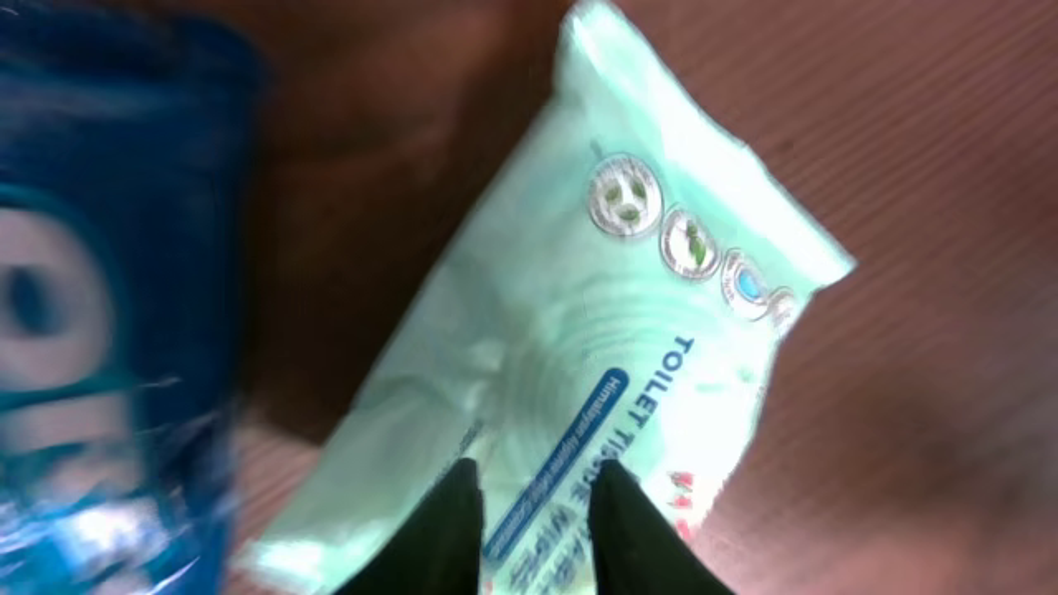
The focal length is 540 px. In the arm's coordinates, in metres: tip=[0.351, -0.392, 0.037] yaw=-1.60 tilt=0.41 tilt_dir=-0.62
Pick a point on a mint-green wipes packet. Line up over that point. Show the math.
Mint-green wipes packet: at (630, 273)
Going straight down, the gripper lands at: (517, 467)
Offset right in the picture ≈ 0.021 m
Offset up in the picture ≈ 0.038 m
Picture right, in the arm's axes = (cos(yaw), sin(yaw)) = (cos(-1.60), sin(-1.60)) = (-0.029, -1.000)
Picture up, in the arm's axes = (-sin(yaw), cos(yaw)) = (1.000, -0.029)
Move = offset right * picture right + offset up * picture up = 0.021 * (-0.029, -1.000) + 0.038 * (1.000, -0.029) = (0.037, -0.022) m
Goal = tip + move = (0.351, -0.392) + (0.037, -0.022) = (0.388, -0.414) m
Length of the move = sqrt(0.037^2 + (-0.022)^2) = 0.043 m
Already lined up (within 0.02 m)? 0.043 >= 0.02, so no
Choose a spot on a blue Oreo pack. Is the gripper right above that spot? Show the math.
Blue Oreo pack: at (123, 473)
Going straight down, the gripper lands at: (517, 467)
Offset right in the picture ≈ -0.071 m
Offset up in the picture ≈ 0.001 m
Picture right, in the arm's axes = (cos(yaw), sin(yaw)) = (cos(-1.60), sin(-1.60)) = (-0.029, -1.000)
Picture up, in the arm's axes = (-sin(yaw), cos(yaw)) = (1.000, -0.029)
Move = offset right * picture right + offset up * picture up = -0.071 * (-0.029, -1.000) + 0.001 * (1.000, -0.029) = (0.003, 0.071) m
Goal = tip + move = (0.351, -0.392) + (0.003, 0.071) = (0.354, -0.321) m
Length of the move = sqrt(0.003^2 + 0.071^2) = 0.071 m
Lined up (within 0.02 m)? 0.071 >= 0.02, so no
